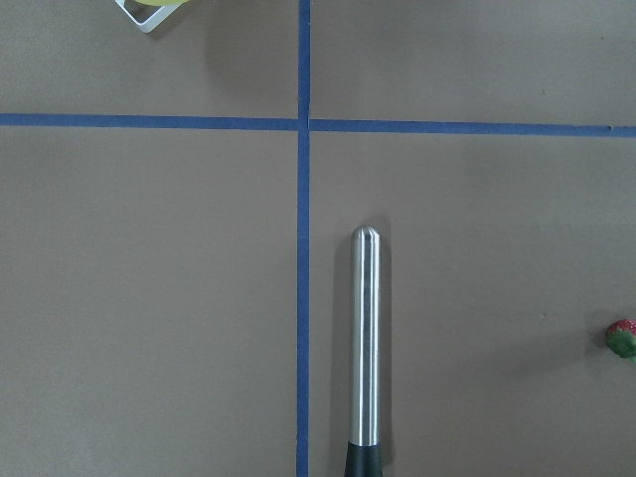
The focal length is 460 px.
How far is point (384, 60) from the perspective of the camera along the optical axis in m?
0.387

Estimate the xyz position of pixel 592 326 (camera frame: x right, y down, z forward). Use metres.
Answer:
(0.237, 0.074, 0.398)

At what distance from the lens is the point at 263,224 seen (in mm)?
381

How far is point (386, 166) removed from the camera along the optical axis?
38.7 centimetres

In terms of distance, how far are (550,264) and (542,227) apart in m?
0.033

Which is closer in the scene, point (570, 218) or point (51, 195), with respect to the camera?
point (51, 195)

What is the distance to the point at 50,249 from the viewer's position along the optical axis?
371 millimetres

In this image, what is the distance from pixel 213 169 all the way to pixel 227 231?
0.052 m

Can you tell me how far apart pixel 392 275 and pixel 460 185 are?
0.096 meters

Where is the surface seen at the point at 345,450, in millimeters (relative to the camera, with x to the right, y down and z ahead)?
(22, 174, 385)

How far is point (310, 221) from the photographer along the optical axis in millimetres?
384

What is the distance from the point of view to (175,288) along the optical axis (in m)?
0.377

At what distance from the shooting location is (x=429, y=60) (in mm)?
390

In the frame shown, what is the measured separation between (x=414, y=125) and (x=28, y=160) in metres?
0.316

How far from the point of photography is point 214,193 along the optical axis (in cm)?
37.9

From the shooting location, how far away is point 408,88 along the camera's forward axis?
389mm

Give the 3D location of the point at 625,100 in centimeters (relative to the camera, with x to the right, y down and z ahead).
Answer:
(26.7, -12.2, 40.0)

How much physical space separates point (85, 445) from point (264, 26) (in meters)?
0.371

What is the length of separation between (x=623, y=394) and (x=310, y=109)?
0.365m

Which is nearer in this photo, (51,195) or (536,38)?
(51,195)
